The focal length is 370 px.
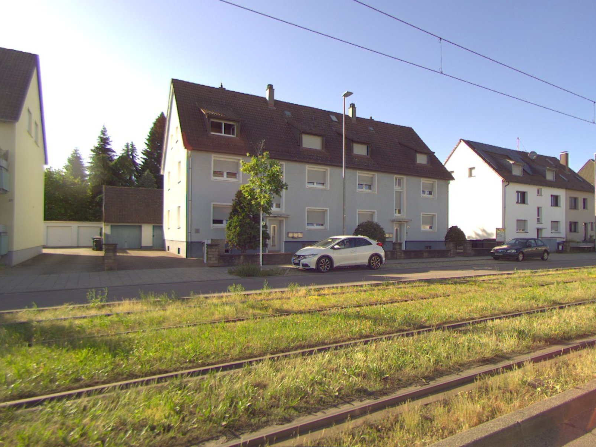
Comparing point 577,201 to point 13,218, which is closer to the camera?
point 13,218

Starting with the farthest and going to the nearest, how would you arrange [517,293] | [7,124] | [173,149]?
[173,149] > [7,124] > [517,293]

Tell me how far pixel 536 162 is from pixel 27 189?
46.8 metres

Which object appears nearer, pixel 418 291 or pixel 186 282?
pixel 418 291

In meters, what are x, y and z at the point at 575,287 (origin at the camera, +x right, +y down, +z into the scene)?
(6.86, 1.52, 8.70)

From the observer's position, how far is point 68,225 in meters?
41.6

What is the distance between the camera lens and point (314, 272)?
13.7 meters

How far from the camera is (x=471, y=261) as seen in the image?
18.8 m

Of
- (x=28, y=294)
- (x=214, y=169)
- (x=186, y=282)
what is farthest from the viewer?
(x=214, y=169)

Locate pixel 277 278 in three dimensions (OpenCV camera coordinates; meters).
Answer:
(-0.67, 1.73, 12.16)

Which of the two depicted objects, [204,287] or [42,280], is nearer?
[204,287]

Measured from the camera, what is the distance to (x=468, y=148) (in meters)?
38.6

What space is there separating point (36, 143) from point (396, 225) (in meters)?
26.4

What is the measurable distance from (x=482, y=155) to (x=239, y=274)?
1322 inches

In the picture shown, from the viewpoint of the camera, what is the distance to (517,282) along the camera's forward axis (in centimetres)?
1019

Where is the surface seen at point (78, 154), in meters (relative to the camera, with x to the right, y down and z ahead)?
(-37.69, -11.49, 65.42)

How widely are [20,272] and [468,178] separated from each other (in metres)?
38.2

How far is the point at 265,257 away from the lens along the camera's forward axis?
1774cm

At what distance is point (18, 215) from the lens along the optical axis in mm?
19796

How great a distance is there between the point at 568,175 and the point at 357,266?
42.2 meters

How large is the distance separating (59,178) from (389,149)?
3716 centimetres

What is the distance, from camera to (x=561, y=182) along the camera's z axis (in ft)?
132

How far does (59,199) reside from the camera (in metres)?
42.9
